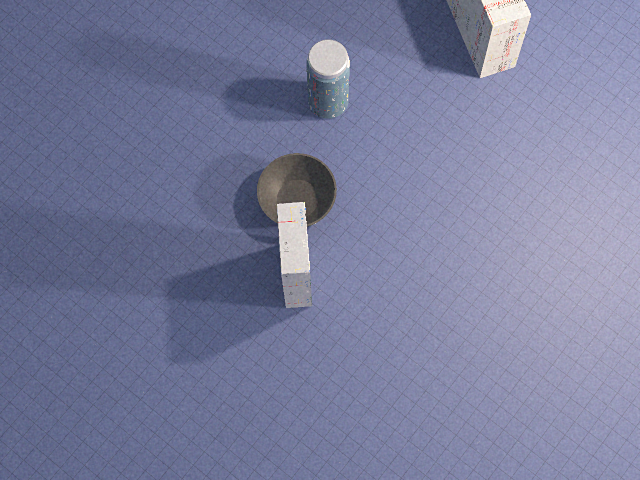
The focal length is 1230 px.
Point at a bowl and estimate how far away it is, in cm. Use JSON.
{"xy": [297, 186], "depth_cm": 185.5}
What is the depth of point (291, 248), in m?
1.648
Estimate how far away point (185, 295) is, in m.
1.807
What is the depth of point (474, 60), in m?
1.910
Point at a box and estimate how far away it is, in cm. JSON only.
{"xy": [294, 254], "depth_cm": 164.5}
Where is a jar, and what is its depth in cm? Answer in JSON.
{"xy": [328, 78], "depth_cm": 176.2}
